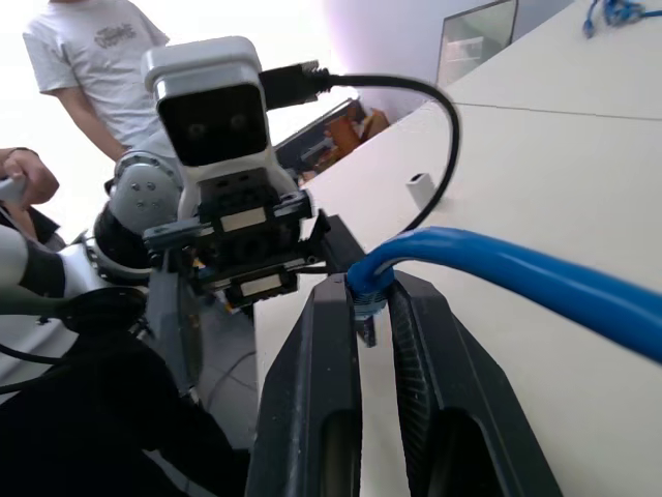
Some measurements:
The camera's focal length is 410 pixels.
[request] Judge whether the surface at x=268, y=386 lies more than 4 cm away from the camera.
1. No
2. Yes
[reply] 2. Yes
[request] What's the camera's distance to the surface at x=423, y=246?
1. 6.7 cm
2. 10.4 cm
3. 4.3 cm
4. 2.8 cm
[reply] 1. 6.7 cm
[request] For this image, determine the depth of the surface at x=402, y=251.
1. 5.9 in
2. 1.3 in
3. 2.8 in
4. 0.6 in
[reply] 3. 2.8 in
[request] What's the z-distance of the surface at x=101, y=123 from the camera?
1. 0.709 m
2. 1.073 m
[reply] 2. 1.073 m
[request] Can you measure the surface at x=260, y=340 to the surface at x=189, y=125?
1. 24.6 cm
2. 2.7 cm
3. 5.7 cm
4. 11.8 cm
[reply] 1. 24.6 cm
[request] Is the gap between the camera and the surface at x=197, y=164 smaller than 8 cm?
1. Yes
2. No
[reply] 2. No
